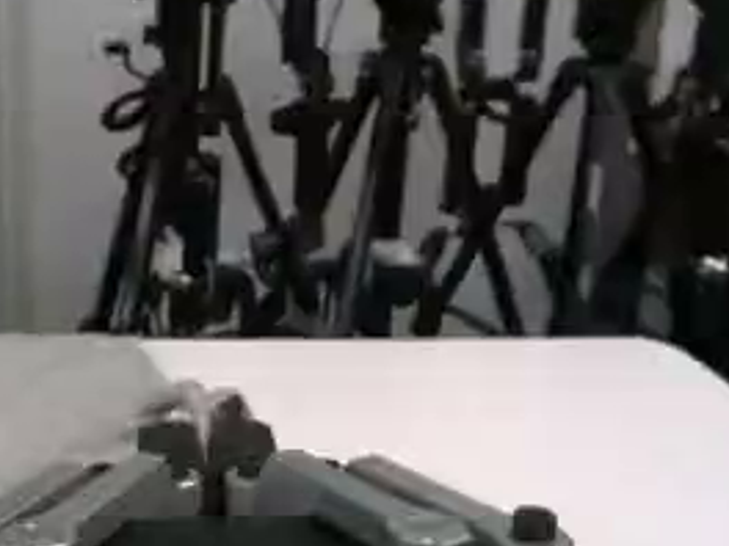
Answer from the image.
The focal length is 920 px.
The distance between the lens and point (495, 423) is 51 cm.
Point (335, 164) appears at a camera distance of 111 cm.
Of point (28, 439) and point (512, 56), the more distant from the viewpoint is point (512, 56).
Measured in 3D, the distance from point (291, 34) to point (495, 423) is 64 cm.
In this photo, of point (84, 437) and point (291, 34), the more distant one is point (291, 34).
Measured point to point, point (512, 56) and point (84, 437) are 107 cm apart.
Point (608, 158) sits 119 cm from the camera.
